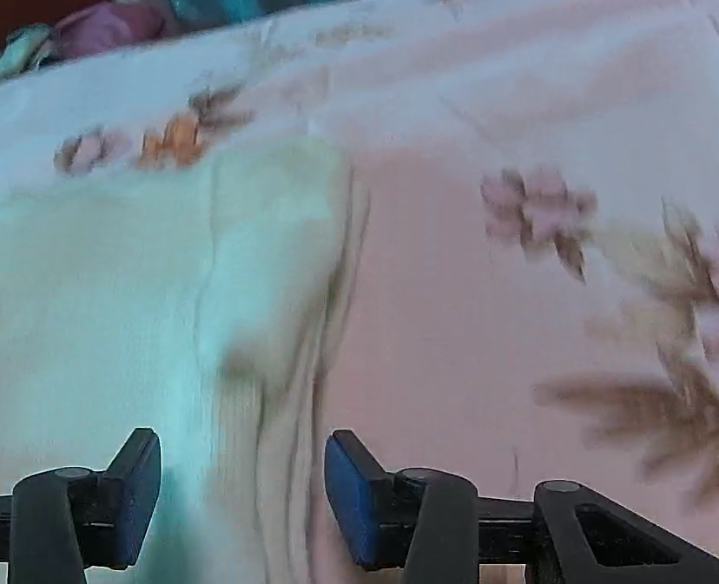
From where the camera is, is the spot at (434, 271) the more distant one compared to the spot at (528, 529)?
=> Yes.
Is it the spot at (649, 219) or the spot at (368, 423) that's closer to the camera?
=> The spot at (368, 423) is closest.
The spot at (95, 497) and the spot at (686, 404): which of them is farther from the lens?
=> The spot at (686, 404).
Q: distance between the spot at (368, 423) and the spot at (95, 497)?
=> roughly 4.7 inches
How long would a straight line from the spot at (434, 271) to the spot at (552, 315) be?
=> I'd say 1.9 inches.
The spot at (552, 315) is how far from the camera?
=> About 8.6 inches from the camera.
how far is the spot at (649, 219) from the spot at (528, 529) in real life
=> About 7.3 inches apart.
